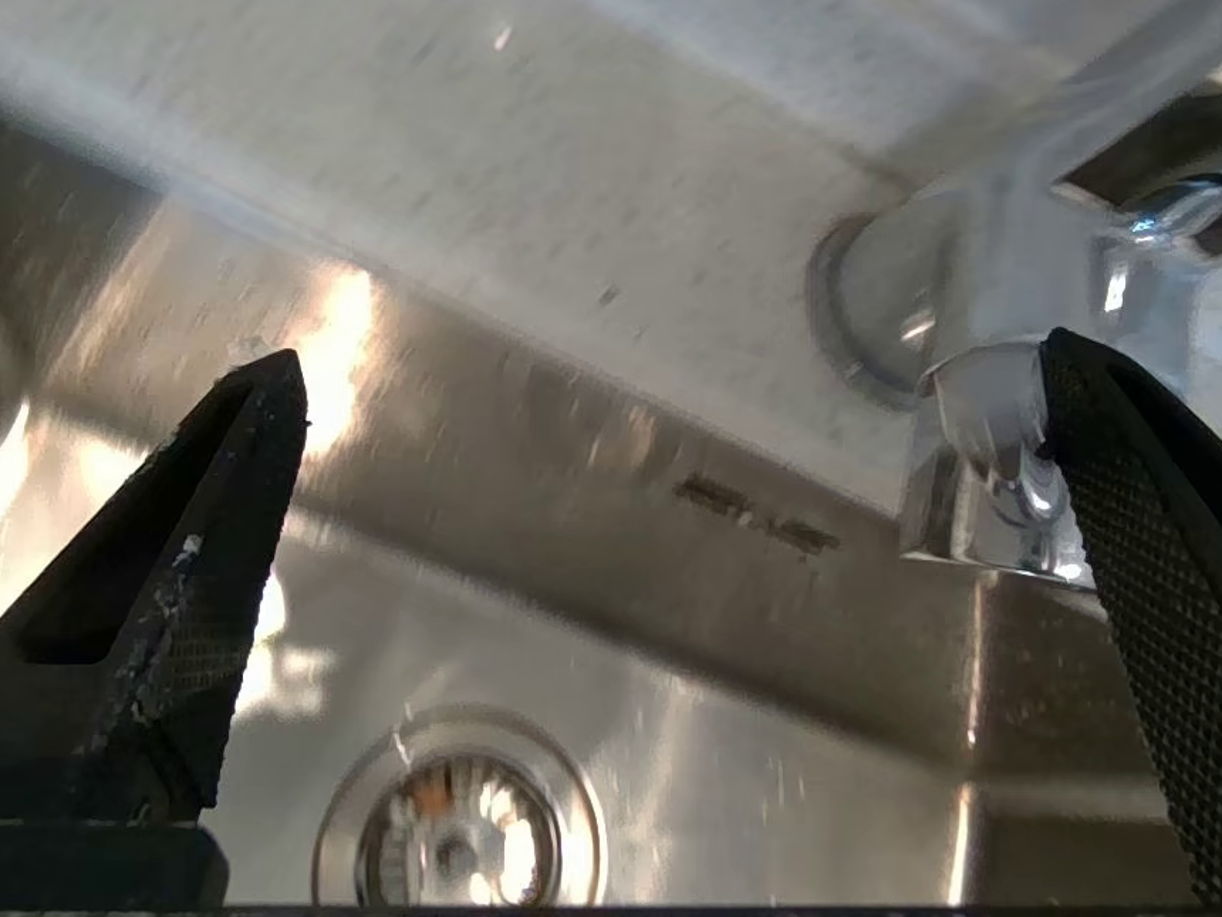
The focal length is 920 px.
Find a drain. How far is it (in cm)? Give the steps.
Location: (458, 826)
Edge pixels: (331, 807), (593, 807)
Size in pixels = 593 - 331 = 262 px
Actual size ≈ 10.0 cm
Distance from the camera = focal length × actual size / size in pixels = 920 × 10.0 / 262 = 35.1 cm
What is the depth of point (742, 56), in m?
0.203
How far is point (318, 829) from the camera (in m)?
0.330
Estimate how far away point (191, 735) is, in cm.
8.3
